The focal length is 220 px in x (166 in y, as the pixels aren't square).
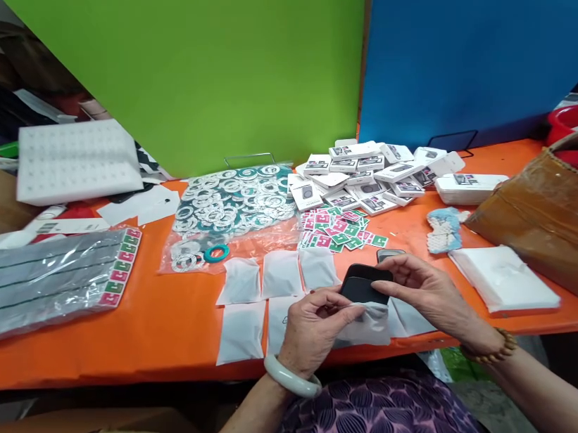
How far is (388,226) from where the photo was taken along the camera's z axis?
49.6 cm

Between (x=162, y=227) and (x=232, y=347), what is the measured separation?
1.418 feet

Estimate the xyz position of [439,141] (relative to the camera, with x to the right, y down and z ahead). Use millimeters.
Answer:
(455, -299, 638)

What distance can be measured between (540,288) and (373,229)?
292 mm

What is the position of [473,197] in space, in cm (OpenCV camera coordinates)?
(41.7, -5.8, 47.1)

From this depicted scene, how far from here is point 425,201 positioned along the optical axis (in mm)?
542

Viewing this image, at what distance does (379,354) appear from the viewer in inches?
13.51

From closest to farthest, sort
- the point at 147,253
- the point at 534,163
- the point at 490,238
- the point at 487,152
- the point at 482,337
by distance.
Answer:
the point at 482,337, the point at 534,163, the point at 490,238, the point at 147,253, the point at 487,152

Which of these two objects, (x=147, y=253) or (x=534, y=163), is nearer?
(x=534, y=163)

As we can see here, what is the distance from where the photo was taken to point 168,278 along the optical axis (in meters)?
0.495

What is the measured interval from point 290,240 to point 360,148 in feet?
1.186

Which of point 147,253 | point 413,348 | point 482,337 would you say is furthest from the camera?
point 147,253

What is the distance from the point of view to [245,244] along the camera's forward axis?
1.733ft

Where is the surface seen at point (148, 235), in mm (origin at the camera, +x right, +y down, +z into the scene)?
(-363, 64, 617)

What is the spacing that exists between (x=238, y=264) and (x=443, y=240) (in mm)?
430

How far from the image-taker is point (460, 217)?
0.471 meters

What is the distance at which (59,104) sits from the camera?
1.768 meters

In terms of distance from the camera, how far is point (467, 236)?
447 millimetres

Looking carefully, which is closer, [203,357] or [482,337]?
[482,337]

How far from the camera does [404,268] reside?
276mm

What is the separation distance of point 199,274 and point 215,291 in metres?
0.067

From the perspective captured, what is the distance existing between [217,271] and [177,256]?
0.117 metres

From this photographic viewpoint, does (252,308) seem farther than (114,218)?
No
